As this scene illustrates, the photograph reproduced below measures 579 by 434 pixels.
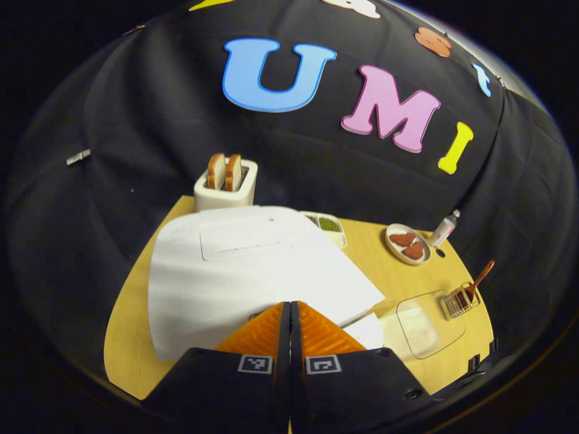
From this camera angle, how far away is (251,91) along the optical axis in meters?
0.43

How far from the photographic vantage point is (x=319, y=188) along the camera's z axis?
65.9 cm

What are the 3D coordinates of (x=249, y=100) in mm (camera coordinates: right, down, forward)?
(-112, -374, 446)

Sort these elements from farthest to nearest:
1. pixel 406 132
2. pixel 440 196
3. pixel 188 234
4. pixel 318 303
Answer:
1. pixel 440 196
2. pixel 406 132
3. pixel 188 234
4. pixel 318 303

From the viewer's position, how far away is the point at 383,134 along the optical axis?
20.56 inches

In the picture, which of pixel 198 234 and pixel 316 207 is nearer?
pixel 198 234

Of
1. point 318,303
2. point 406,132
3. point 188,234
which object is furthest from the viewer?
point 406,132

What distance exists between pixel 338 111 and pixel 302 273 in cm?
52.9

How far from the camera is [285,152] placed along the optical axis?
57.1 centimetres

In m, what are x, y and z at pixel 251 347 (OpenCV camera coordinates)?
(-0.020, 0.079, 0.079)

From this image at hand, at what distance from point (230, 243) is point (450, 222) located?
2.627 feet

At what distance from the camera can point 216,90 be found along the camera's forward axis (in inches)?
16.05

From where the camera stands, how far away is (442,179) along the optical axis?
0.64 m

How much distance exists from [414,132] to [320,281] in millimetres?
662

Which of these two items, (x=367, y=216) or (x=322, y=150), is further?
(x=367, y=216)

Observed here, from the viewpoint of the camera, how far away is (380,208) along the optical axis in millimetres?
715

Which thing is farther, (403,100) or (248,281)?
(403,100)

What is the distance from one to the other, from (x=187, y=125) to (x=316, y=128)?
392 millimetres

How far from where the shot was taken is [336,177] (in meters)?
0.63

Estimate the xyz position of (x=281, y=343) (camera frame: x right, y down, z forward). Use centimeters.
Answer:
(-0.4, 7.8, 8.4)

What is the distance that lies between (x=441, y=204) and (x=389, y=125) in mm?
557

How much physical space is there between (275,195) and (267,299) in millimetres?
542

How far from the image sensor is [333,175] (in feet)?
2.04
